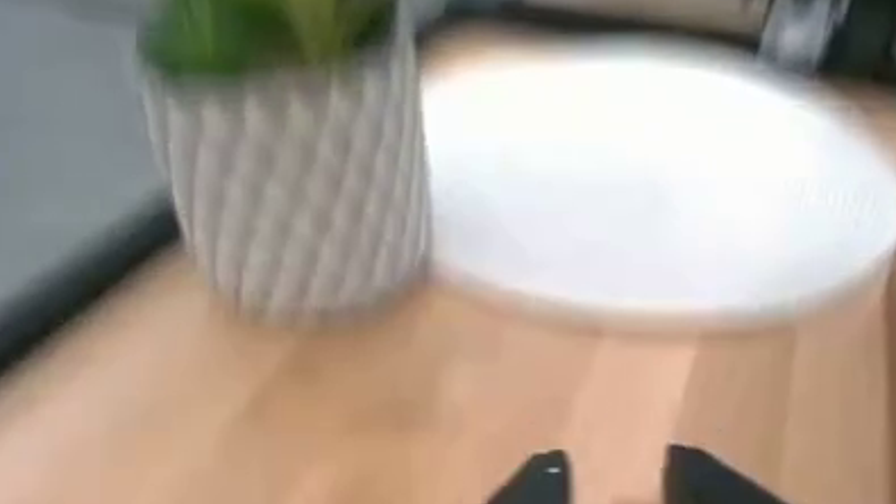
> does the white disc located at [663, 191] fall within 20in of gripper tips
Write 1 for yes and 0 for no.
1
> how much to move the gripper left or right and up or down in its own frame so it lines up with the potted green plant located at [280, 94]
left: 4.6in / up: 1.9in
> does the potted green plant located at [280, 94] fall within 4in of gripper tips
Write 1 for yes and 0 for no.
0
